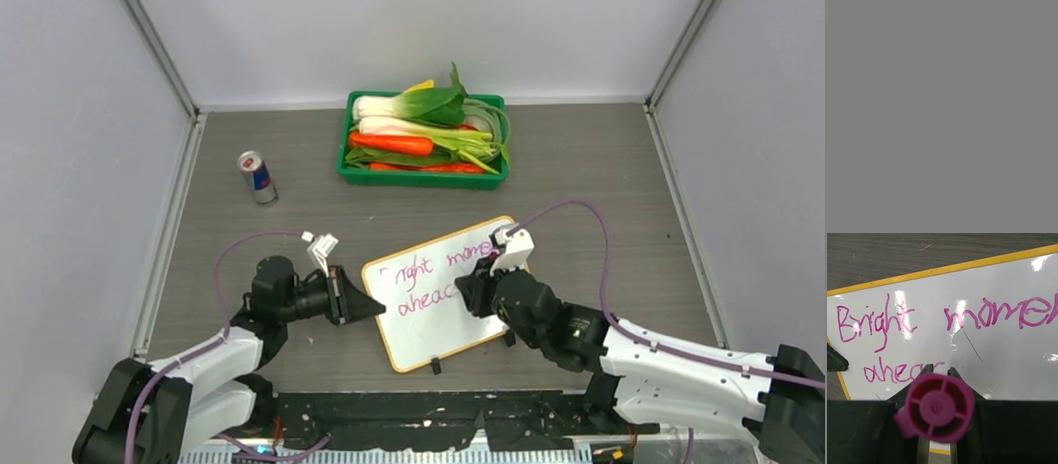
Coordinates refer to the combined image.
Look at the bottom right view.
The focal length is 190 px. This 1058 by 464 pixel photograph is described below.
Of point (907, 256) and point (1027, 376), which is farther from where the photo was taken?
point (907, 256)

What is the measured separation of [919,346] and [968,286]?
2.94 inches

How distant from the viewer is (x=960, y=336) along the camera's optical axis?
0.171m

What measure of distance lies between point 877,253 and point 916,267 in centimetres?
11.5

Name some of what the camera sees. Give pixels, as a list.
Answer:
- magenta marker (936, 407)

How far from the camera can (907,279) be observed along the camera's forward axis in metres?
0.169

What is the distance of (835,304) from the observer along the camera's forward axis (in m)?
0.204

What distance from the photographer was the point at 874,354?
21.2cm

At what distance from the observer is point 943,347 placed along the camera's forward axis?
0.181m

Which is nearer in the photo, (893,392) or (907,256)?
(893,392)

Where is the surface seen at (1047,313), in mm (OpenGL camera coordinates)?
(81, 26, -143)

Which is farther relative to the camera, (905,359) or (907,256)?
(907,256)

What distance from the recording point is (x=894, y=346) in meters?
0.199

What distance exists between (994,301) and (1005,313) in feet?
0.041

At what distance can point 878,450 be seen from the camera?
0.035 metres

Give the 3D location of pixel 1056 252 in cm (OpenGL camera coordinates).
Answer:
(7.9, 6.7, -12.9)

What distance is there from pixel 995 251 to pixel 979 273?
19.4 cm

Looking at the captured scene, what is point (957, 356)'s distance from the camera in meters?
0.179
